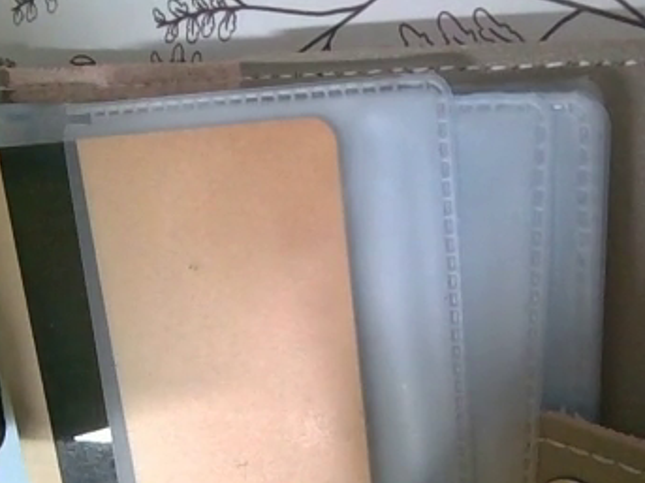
> Depth reading at the surface at (157, 305)? Round it.
Approximately 10 cm.
> Checking: how far is the surface at (234, 106) from the tan card at (217, 361)? Round it.
Best guess: 3 cm.
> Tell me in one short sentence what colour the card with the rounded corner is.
The card with the rounded corner is tan.
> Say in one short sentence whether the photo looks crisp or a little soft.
The photo looks a little soft, with fine detail slightly blurred.
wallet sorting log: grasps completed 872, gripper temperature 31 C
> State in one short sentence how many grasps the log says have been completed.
The log says 872 grasps have been completed.
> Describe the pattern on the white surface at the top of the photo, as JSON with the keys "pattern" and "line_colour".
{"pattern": "branches with leaves", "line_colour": "black"}
